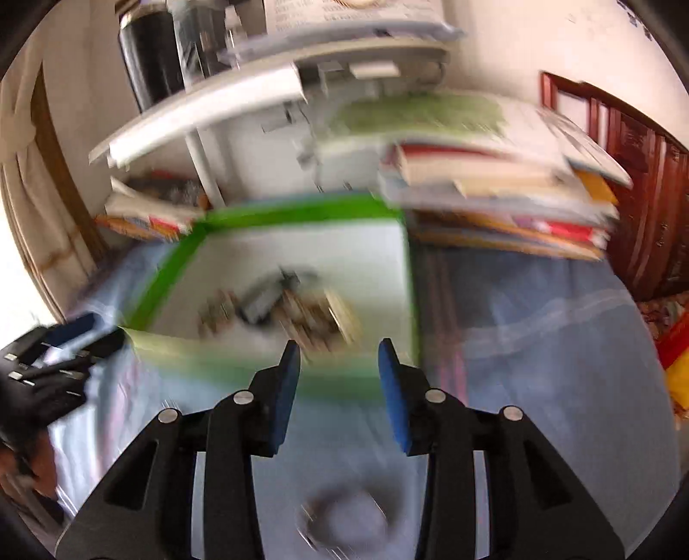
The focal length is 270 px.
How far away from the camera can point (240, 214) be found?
317mm

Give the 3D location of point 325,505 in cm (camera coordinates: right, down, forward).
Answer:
(-1.1, 16.0, 13.8)

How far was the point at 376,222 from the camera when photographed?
12.10 inches

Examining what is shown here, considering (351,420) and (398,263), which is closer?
(351,420)

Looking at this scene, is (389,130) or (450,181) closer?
(389,130)

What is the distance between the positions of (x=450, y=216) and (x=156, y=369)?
1.310ft

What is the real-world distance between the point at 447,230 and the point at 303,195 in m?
0.341

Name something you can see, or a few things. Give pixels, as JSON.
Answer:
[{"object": "metal bangle", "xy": [345, 519]}]

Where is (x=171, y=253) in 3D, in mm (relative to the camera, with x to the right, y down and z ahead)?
(-211, -32, 281)

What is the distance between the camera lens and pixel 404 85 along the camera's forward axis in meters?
0.314

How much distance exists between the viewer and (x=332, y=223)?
316 mm

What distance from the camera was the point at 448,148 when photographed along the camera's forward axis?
0.214 m

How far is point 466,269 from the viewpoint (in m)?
0.273

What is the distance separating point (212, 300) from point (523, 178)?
0.380 meters

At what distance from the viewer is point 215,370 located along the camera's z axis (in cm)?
17.9

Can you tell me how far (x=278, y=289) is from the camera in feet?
0.884

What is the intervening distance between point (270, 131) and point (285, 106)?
0.273 ft

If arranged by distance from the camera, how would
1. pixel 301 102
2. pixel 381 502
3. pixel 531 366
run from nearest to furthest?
pixel 381 502
pixel 531 366
pixel 301 102
